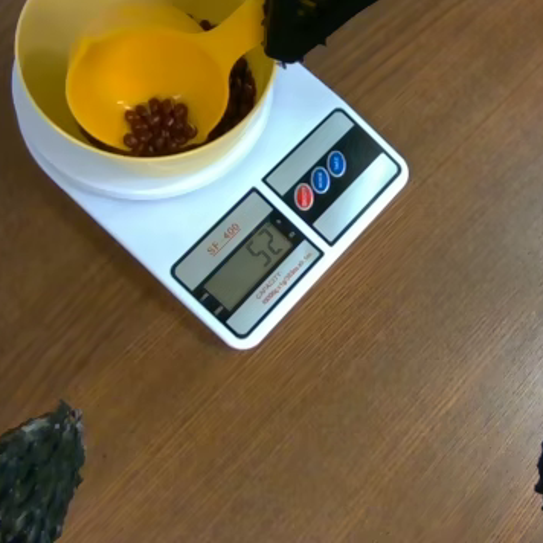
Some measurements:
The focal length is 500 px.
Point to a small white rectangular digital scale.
(287, 244)
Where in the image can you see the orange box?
I don't see any orange box in this image.
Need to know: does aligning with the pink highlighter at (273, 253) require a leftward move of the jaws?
I can't see the pink highlighter here.
